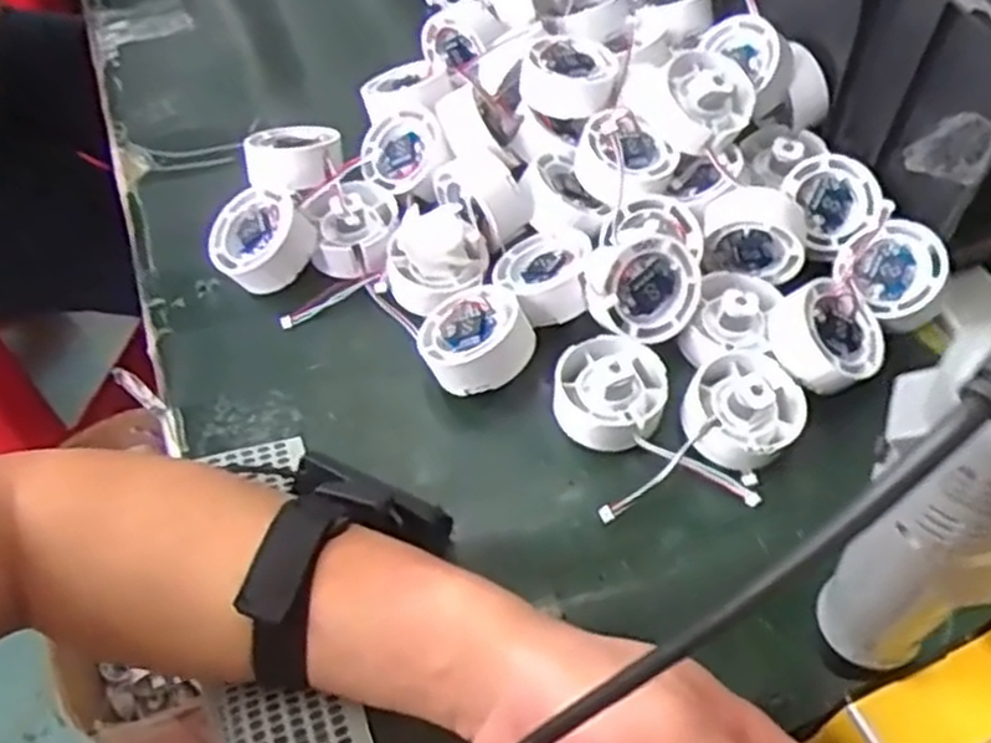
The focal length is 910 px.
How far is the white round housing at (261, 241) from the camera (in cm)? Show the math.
Endpoints: (292, 197), (231, 280)
Actual size ≈ 5.6 cm
Size in the image = √((292 - 231)² + (280 - 197)²) = 103 px
Depth = focal length · actual size / size in the image = 910 · 5.6 / 103 = 49.5 cm
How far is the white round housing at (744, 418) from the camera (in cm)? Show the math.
Endpoints: (697, 452), (784, 370)
Actual size ≈ 5.9 cm
Size in the image = √((784 - 697)² + (452 - 370)²) = 120 px
Depth = focal length · actual size / size in the image = 910 · 5.9 / 120 = 44.7 cm
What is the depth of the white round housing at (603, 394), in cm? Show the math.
Endpoints: (610, 334), (610, 453)
Actual size ≈ 6.0 cm
Size in the image = 453 - 334 = 119 px
Depth = focal length · actual size / size in the image = 910 · 6.0 / 119 = 45.9 cm
